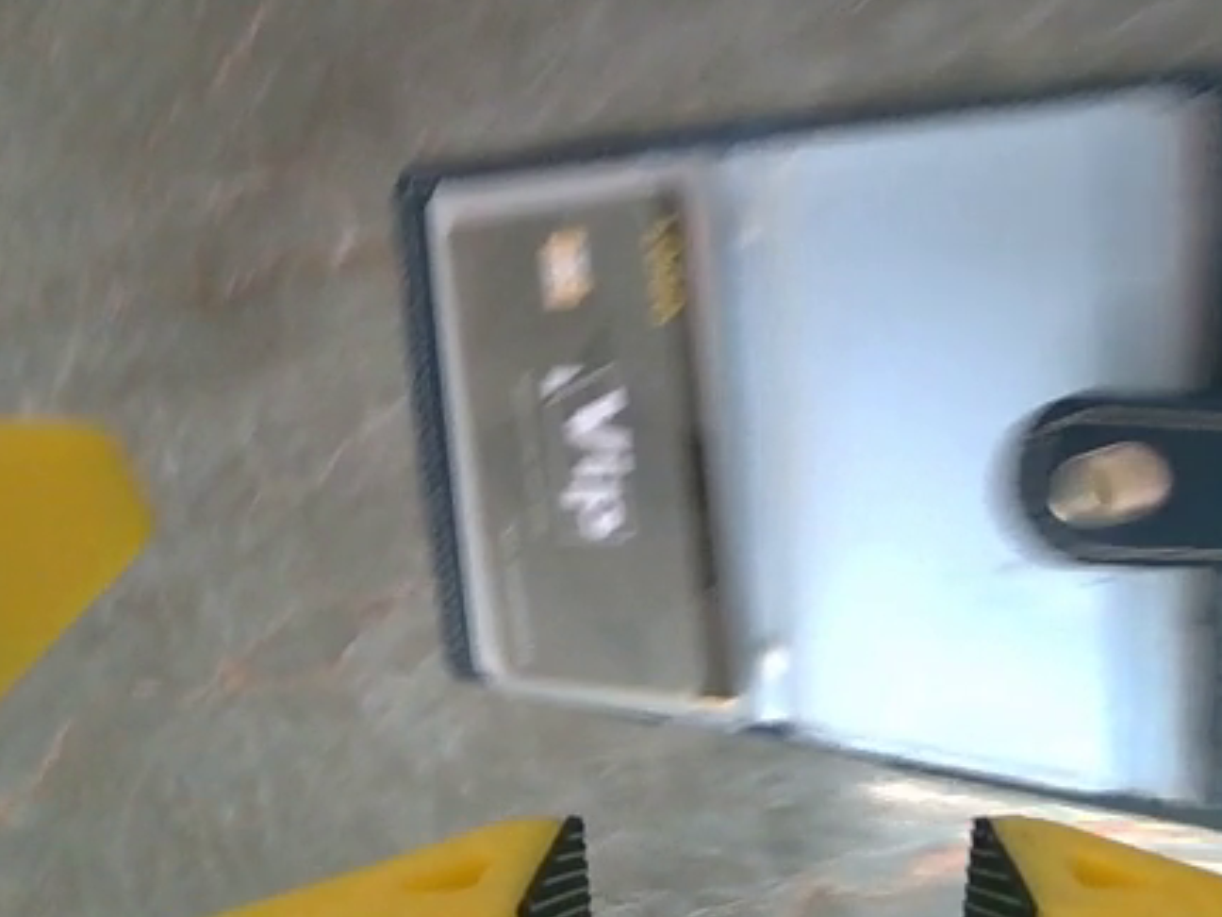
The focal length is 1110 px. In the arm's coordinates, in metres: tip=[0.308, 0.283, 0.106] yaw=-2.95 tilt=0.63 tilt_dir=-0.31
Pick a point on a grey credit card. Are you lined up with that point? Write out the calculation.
Grey credit card: pixel (564, 281)
Where the gripper would land if lowered straight down: (1062, 625)
Offset right in the image ≈ -0.089 m
Offset up in the image ≈ 0.048 m
Image right, in the arm's axes = (cos(yaw), sin(yaw)) = (cos(-2.95), sin(-2.95)) = (-0.982, -0.190)
Image up, in the arm's axes = (-sin(yaw), cos(yaw)) = (0.190, -0.982)
Move = offset right × image right + offset up × image up = -0.089 × (-0.982, -0.190) + 0.048 × (0.190, -0.982) = (0.097, -0.030) m
New position = tip + move = (0.308, 0.283) + (0.097, -0.030) = (0.405, 0.253) m
Distance to move = √(0.097² + (-0.030)²) = 0.102 m
Lined up (within 0.02 m)? 0.102 ≥ 0.02, so no
